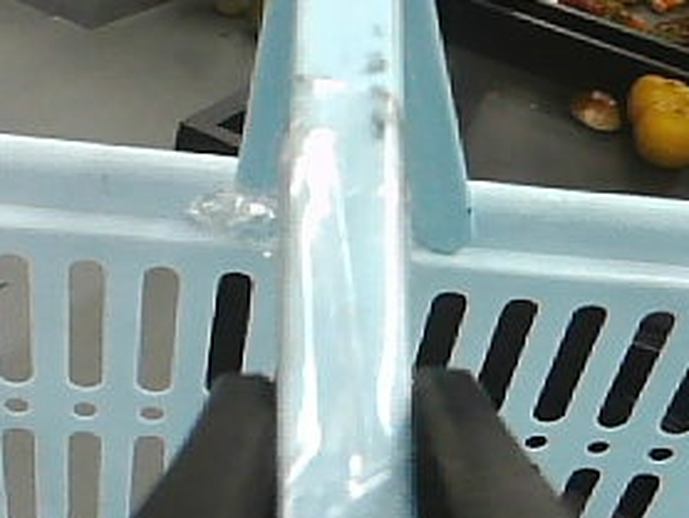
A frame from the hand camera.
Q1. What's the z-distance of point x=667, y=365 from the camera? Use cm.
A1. 30.4 cm

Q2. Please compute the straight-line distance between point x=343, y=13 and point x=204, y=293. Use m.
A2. 0.143 m

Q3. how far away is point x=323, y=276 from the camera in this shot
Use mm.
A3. 125 mm

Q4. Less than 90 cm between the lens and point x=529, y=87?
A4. no

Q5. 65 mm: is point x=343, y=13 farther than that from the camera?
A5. yes

